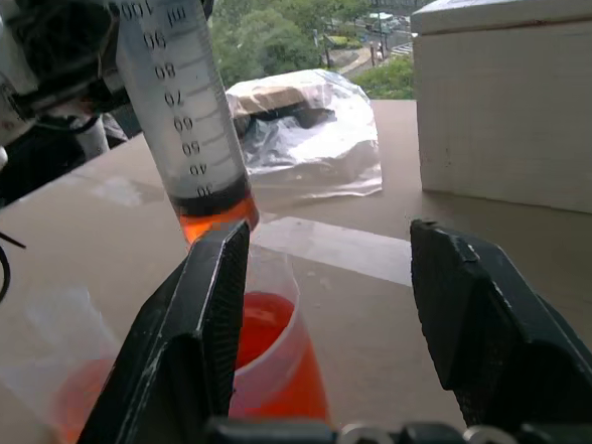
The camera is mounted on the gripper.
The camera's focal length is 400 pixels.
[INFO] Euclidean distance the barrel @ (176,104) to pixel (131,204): 39 cm
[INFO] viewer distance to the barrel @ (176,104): 20 cm
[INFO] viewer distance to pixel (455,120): 38 cm
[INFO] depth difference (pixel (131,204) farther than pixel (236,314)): 47 cm
